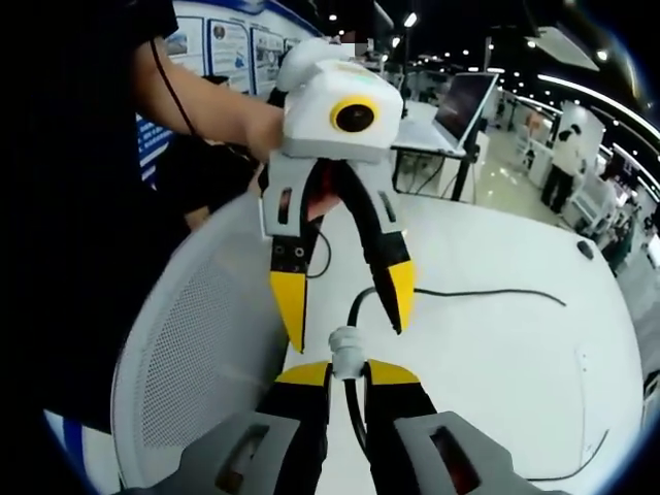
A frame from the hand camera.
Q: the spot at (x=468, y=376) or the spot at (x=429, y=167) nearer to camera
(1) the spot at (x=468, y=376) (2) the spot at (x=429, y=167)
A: 1
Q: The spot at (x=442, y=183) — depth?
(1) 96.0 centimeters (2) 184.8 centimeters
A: 2
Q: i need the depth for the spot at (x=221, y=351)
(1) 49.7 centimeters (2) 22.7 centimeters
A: 2
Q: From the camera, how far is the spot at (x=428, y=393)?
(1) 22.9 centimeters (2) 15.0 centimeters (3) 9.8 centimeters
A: 1
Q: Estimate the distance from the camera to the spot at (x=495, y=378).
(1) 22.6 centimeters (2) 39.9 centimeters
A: 1
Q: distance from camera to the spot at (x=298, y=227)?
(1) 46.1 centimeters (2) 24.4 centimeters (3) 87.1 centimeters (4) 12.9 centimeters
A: 4
